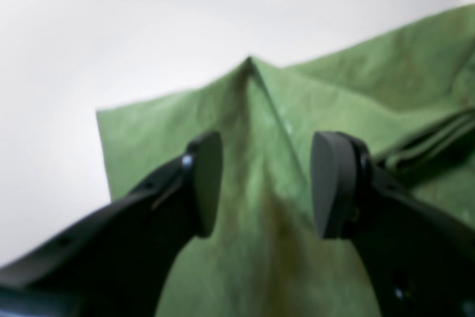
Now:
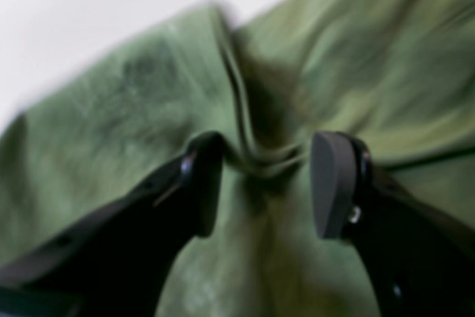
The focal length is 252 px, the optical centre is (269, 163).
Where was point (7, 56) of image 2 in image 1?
[220, 13]
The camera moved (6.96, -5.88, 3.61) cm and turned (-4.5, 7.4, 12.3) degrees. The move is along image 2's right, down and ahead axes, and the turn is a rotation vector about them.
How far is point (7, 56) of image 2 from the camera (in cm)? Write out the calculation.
In image 1: (220, 13)
Lens distortion: too large to triangulate
Estimated depth: about 15.2 cm
